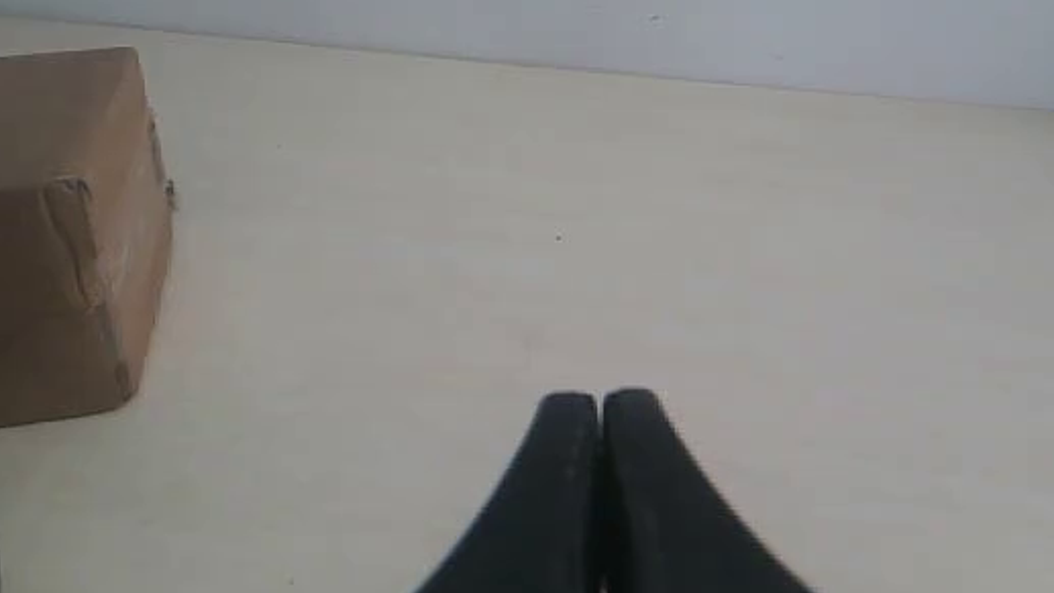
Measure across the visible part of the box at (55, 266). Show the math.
Real size ≈ 15.8 cm
Edge pixels: (55, 54), (55, 418)
Size in pixels = 418 - 54 = 364 px
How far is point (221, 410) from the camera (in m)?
0.40
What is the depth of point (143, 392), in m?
0.41
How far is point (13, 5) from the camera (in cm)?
78.8
